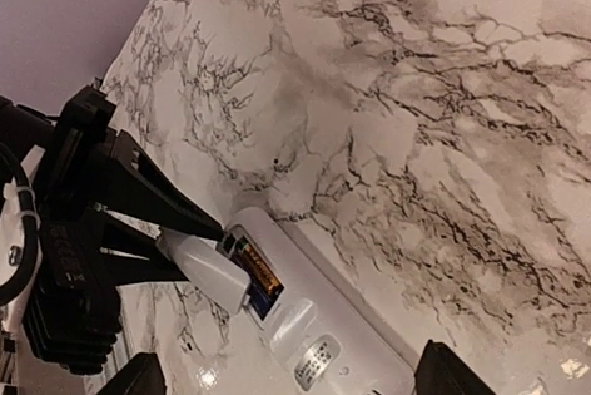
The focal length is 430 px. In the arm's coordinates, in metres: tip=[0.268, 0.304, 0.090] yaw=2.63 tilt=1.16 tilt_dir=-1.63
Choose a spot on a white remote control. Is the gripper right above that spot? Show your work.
White remote control: pixel (354, 380)
Spot straight below the gripper: (443, 361)
Error right in the picture ≈ -0.029 m
Error up in the picture ≈ -0.004 m
Picture right, in the arm's axes = (cos(yaw), sin(yaw)) = (cos(2.63), sin(2.63)) = (-0.872, 0.490)
Picture up, in the arm's axes = (-sin(yaw), cos(yaw)) = (-0.490, -0.872)
Move = error right * picture right + error up * picture up = -0.029 * (-0.872, 0.490) + (-0.004) * (-0.490, -0.872) = (0.027, -0.011) m
Target = tip + move = (0.268, 0.304) + (0.027, -0.011) = (0.295, 0.293) m
Length of the move = sqrt(0.027^2 + (-0.011)^2) = 0.029 m
Lined up (within 0.02 m)? 0.029 >= 0.02, so no
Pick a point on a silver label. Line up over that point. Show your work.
Silver label: pixel (323, 351)
Spot straight below the gripper: (443, 361)
Error right in the picture ≈ -0.043 m
Error up in the picture ≈ 0.009 m
Picture right, in the arm's axes = (cos(yaw), sin(yaw)) = (cos(2.63), sin(2.63)) = (-0.872, 0.490)
Picture up, in the arm's axes = (-sin(yaw), cos(yaw)) = (-0.490, -0.872)
Move = error right * picture right + error up * picture up = -0.043 * (-0.872, 0.490) + 0.009 * (-0.490, -0.872) = (0.033, -0.029) m
Target = tip + move = (0.268, 0.304) + (0.033, -0.029) = (0.301, 0.275) m
Length of the move = sqrt(0.033^2 + (-0.029)^2) = 0.044 m
Lined up before moving (within 0.02 m)? 0.044 >= 0.02, so no
